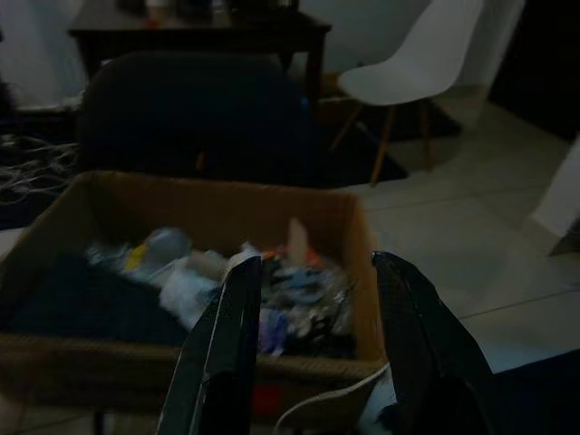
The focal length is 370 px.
camera range to the point at (556, 232): 124.0 cm
closer to camera (the point at (414, 304) vs the point at (72, 355)): the point at (414, 304)
the point at (24, 240) distance from viewpoint: 47.2 cm
distance from the point at (188, 396) to the point at (72, 355): 33.9 cm
the point at (257, 280) vs the point at (188, 396) farther: the point at (257, 280)
real distance the point at (556, 232) to the point at (17, 269): 145.6 cm
lens-to-point at (17, 269) distance: 46.1 cm
the point at (414, 304) to the point at (24, 240) straight line: 53.4 cm
